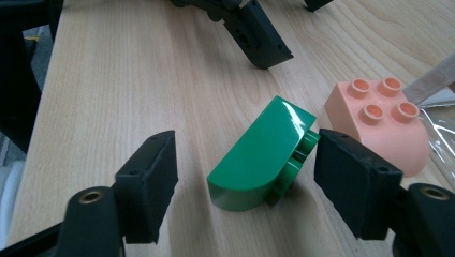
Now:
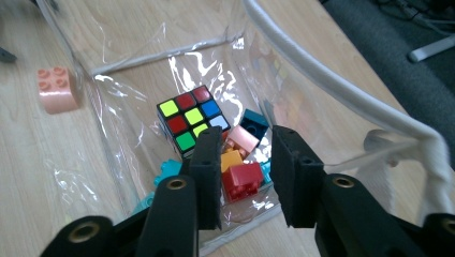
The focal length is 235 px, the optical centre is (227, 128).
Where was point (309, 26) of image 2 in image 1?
out of view
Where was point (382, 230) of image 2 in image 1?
on the gripper
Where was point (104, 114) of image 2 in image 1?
out of view
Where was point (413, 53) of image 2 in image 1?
out of view
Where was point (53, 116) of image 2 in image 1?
hidden
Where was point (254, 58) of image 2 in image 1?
out of view
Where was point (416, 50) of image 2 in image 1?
out of view
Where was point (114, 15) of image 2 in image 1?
[404, 13]
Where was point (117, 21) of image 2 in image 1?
[414, 22]
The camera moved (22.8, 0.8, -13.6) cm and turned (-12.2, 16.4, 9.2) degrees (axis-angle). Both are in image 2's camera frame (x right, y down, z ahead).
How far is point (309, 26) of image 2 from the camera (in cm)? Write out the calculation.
Same point in image 1: out of view, so can't triangulate
Depth by eye ~ 38.6 cm
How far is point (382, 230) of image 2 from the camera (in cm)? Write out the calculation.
Same point in image 1: it moves with the camera, so can't triangulate
Depth by eye ~ 5.1 cm
